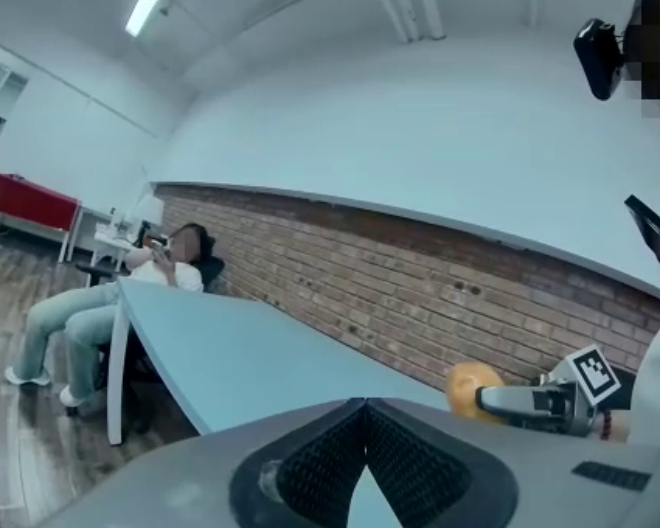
**Pick the nearer of the spot at pixel (412, 117) and the spot at pixel (288, 93).**
the spot at pixel (412, 117)

**Tell me which of the spot at pixel (460, 370) and the spot at pixel (444, 95) is more distant from the lens.**
the spot at pixel (444, 95)

**How much extra distance from the camera does the spot at pixel (398, 198) have compared with the spot at pixel (225, 323)?**
8.3 inches

**Work out how far the spot at pixel (499, 330) is from the camera's viewpoint.**
29.9 inches

**Can you measure the spot at pixel (460, 370) to the spot at pixel (225, 323)?**
30.0 inches

**Based on this photo, what's the distance between the spot at pixel (412, 117) and the spot at pixel (444, 95)?**
8.8 inches

